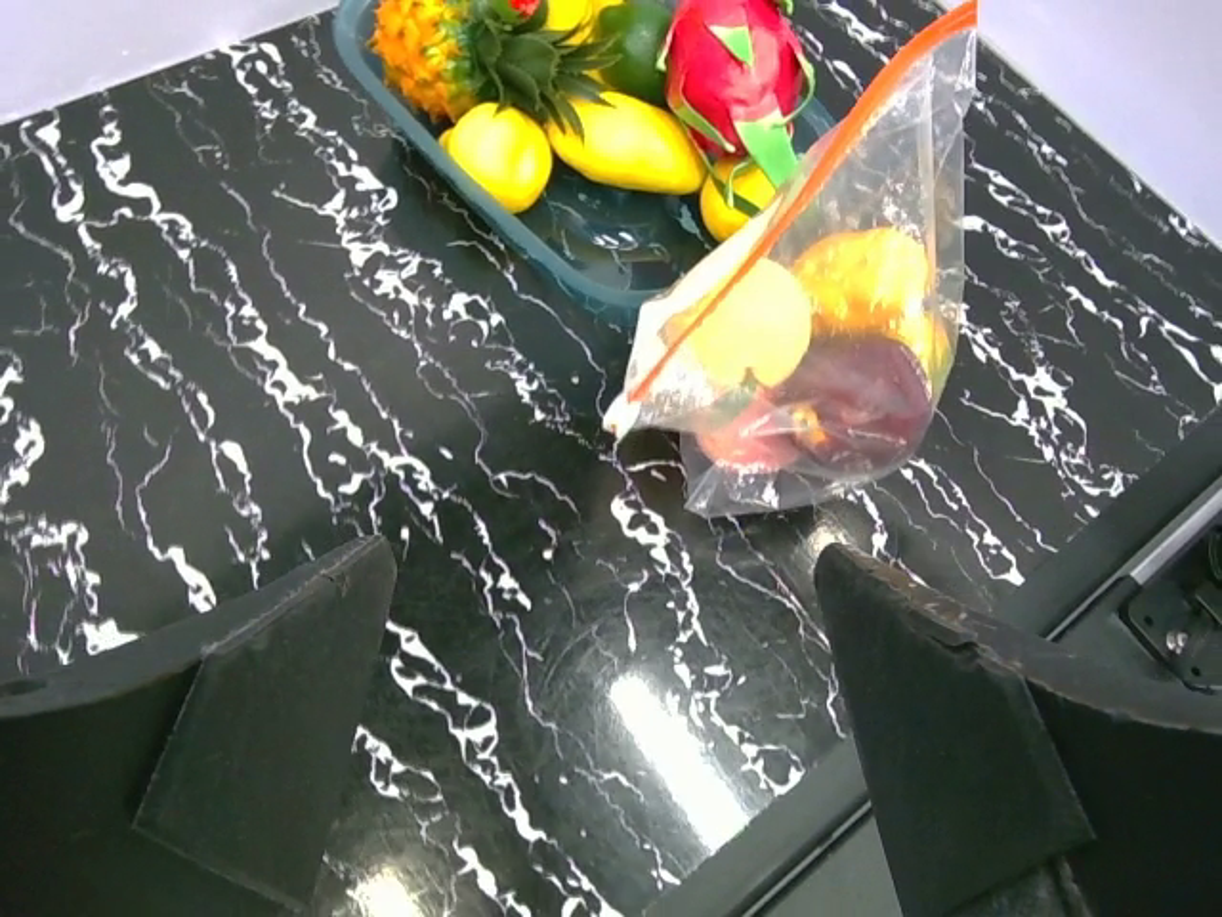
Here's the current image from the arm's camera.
To get to the food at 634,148, does the bag at 795,358 need to travel up or down in the frame? Answer in JSON.
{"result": "up"}
Can you tell me if the food is too wide for a gripper that opens to 110 millimetres? Answer in JSON.
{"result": false}
